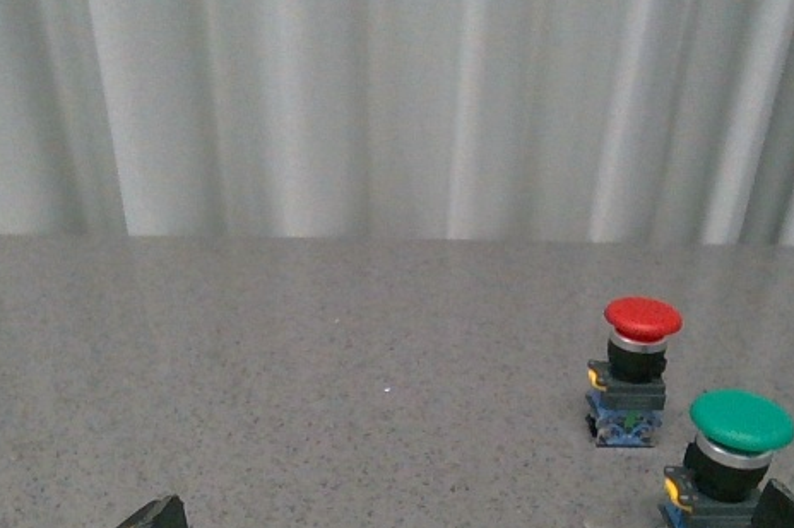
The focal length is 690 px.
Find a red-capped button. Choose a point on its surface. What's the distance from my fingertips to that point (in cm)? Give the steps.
Where the fingertips would meet: at (454, 512), depth ~ 10.2 cm
Red-capped button: at (640, 320), depth ~ 34.0 cm
Ahead = object depth - fingertip depth = 34.0 - 10.2 = 23.8 cm
Right of the fingertips ~ 11.4 cm
Down from the fingertips ~ -4.6 cm
Total distance = sqrt(ahead**2 + right**2 + down**2) = sqrt(23.8**2 + 11.4**2 + (-4.6)**2) = 26.8 cm
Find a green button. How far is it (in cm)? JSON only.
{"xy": [740, 419], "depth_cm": 26.6}
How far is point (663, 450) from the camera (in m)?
0.372
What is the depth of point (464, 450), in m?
0.370
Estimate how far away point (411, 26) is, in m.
0.590
